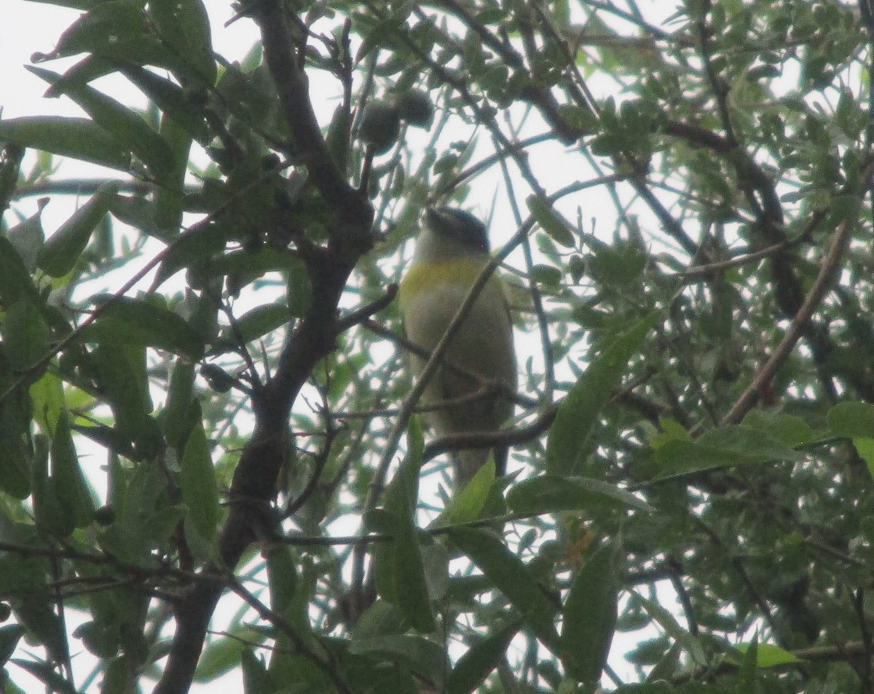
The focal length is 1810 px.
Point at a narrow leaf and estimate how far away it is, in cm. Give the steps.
Location: (590, 401)
Opposite edges: (550, 471), (652, 312)
Span in pixels = √((652 − 550)² + (471 − 312)²) = 189 px
Physical span ≈ 7.4 cm
Depth = focal length × physical span ÷ span in pixels = 1810 × 7.4 ÷ 189 = 70.9 cm
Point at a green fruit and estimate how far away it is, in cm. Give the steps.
Location: (380, 125)
Opposite edges: (380, 101), (380, 153)
Span in pixels = 153 − 101 = 52 px
Physical span ≈ 2.3 cm
Depth = focal length × physical span ÷ span in pixels = 1810 × 2.3 ÷ 52 = 80.1 cm
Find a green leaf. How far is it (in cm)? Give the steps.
Location: (408, 545)
Opposite edges: (411, 424), (415, 628)
Span in pixels = √((415 − 411)² + (628 − 424)²) = 204 px
Physical span ≈ 7.7 cm
Depth = focal length × physical span ÷ span in pixels = 1810 × 7.7 ÷ 204 = 68.3 cm
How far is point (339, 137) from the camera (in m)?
0.78
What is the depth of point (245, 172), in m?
0.75
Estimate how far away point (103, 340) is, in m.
0.76
